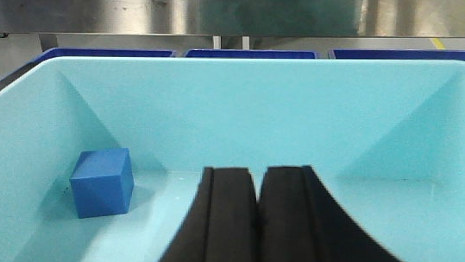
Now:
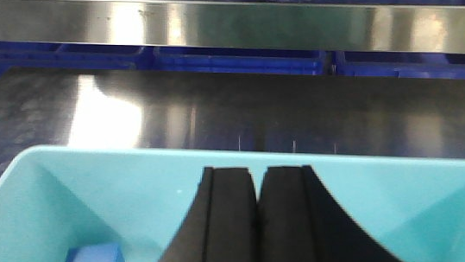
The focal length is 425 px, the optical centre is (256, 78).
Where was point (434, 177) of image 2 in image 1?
[414, 77]
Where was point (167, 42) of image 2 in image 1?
[177, 32]
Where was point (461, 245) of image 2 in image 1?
[447, 152]
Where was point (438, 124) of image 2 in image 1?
hidden
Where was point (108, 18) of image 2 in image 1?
[124, 8]
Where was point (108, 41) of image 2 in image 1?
[123, 32]
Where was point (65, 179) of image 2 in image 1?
[81, 91]
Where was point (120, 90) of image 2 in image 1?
hidden
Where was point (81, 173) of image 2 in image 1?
[97, 84]
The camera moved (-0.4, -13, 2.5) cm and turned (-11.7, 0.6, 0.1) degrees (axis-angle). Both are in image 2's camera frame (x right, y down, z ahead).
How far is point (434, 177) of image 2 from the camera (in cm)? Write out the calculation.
Match in image 1: (414, 77)
Lens distortion: small
Without the rotation = (414, 77) rotated by (11.7, -0.6, -0.1) degrees = (412, -11)
Shift in y = -11 - 177 = -188 px
Pixels from centre = -11 - 78 = -89 px
Depth = (focal length * move down - pixels from centre * move ahead) / shift = (425 * (-13) - (-89) * 2.5) / (-188) = (-5525 - (-222.5)) / (-188) = -5302.5 / (-188) = 28.2 cm
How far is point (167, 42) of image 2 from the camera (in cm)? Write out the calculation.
Match in image 1: (177, 32)
Lens distortion: small
Without the rotation = (177, 32) rotated by (11.7, -0.6, -0.1) degrees = (169, -59)
Shift in y = -59 - 42 = -101 px
Pixels from centre = -59 - 78 = -137 px
Depth = (focal length * move down - pixels from centre * move ahead) / shift = (425 * (-13) - (-137) * 2.5) / (-101) = (-5525 - (-342.5)) / (-101) = -5182.5 / (-101) = 51.3 cm
